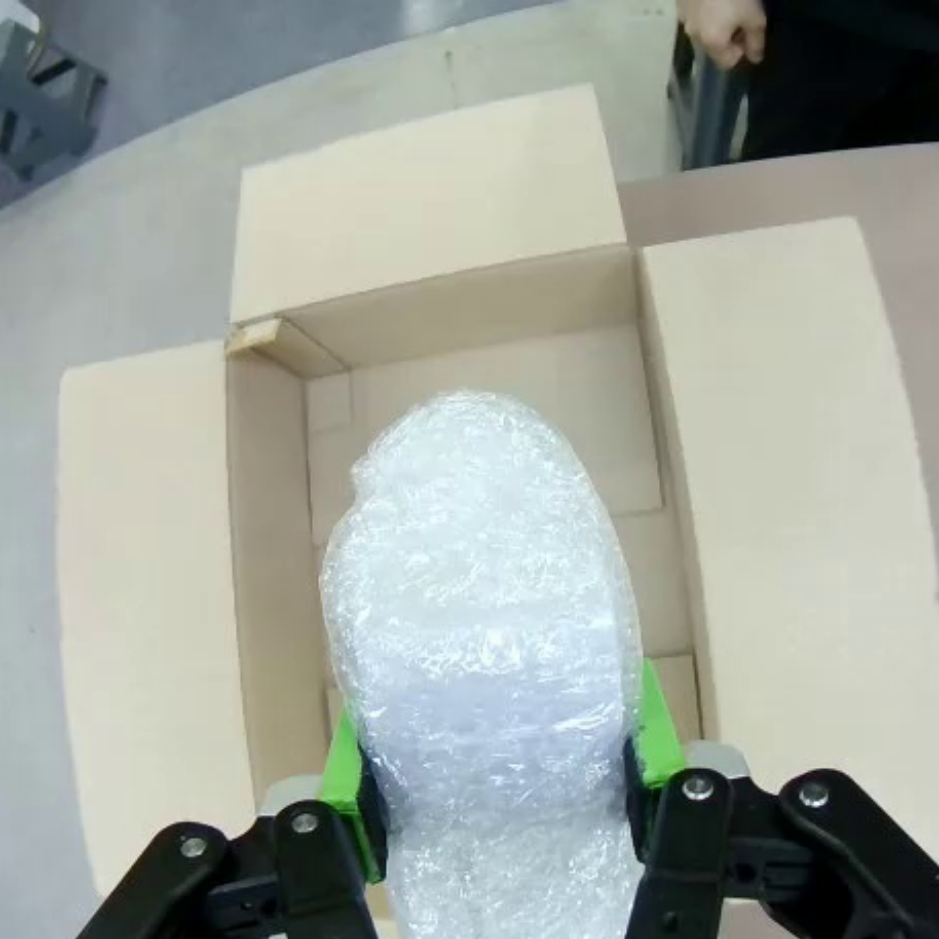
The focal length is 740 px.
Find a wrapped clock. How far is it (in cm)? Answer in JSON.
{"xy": [487, 615], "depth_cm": 12.1}
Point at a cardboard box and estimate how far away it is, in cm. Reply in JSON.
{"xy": [268, 516], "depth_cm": 46.2}
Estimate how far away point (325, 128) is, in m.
1.597
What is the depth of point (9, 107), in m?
1.613
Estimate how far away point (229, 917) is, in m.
0.097
